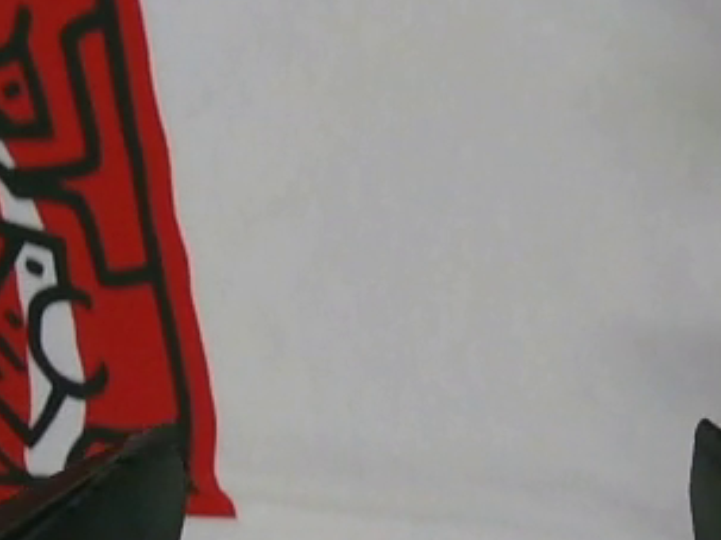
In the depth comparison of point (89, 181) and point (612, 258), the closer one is point (612, 258).
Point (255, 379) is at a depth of 32 centimeters.
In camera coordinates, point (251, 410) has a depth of 33 centimeters.
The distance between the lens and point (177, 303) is 33 centimeters.
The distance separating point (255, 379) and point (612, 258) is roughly 13 centimeters.
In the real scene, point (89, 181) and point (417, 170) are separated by 13 centimeters, point to point.
